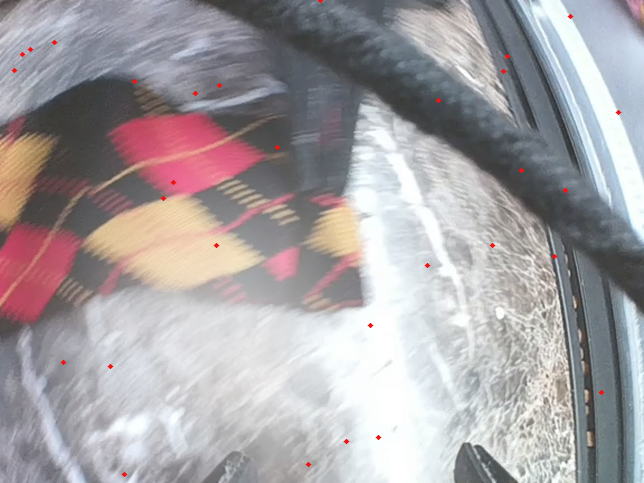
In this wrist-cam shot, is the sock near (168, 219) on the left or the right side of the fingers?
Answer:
left
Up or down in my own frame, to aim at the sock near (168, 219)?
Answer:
up
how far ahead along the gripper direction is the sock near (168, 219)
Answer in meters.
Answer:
0.050
